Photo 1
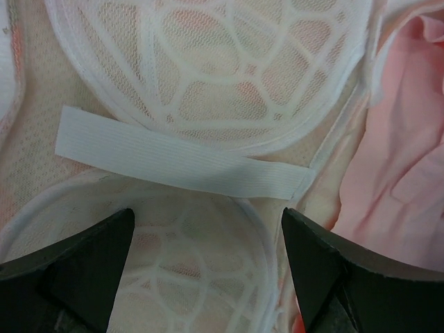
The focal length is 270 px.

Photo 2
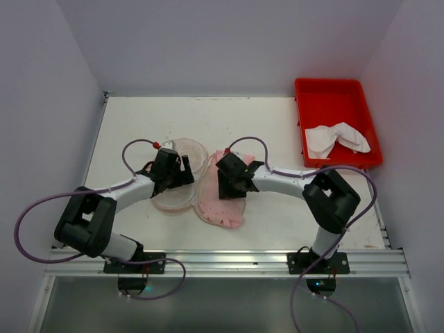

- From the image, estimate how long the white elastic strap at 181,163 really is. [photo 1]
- Approx. 145mm.
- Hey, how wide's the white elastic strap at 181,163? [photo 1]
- Approx. 26mm.
